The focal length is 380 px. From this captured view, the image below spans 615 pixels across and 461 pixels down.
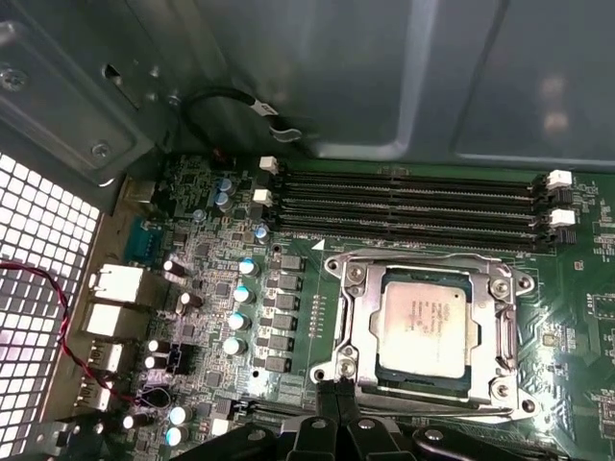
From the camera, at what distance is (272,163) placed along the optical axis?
207 millimetres

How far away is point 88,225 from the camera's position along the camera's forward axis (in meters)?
0.184

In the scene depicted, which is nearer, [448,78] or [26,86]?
[26,86]

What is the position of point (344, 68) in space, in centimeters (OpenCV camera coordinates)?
(1.6, -7.1, 16.1)

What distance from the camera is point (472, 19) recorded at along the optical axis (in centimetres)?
12.6

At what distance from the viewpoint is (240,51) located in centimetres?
15.9

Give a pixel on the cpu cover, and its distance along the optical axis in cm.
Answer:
[364, 322], 18.4 cm

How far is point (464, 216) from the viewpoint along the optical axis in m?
0.196

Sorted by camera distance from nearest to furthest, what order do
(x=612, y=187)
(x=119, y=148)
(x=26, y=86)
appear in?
(x=26, y=86), (x=119, y=148), (x=612, y=187)

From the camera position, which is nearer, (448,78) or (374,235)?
(448,78)

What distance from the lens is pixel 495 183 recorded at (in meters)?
0.198

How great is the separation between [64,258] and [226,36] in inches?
4.76

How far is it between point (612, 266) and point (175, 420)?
0.223 meters

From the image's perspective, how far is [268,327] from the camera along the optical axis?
0.197 meters

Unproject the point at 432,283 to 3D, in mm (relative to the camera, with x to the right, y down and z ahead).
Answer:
(62, 23, 187)

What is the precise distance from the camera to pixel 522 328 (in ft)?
0.585

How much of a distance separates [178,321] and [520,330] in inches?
6.79

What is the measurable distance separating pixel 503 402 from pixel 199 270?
0.535ft

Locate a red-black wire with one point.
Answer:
[63, 318]
